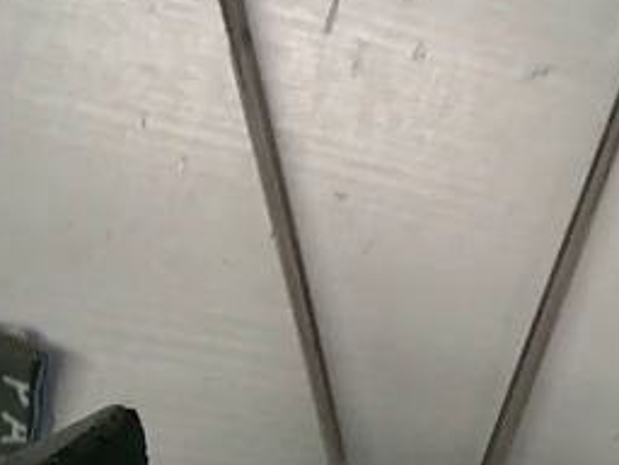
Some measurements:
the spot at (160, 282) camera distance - 11.5 inches.
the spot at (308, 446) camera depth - 11.3 inches.
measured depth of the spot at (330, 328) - 11.3 inches.
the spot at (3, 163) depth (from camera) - 11.6 inches.
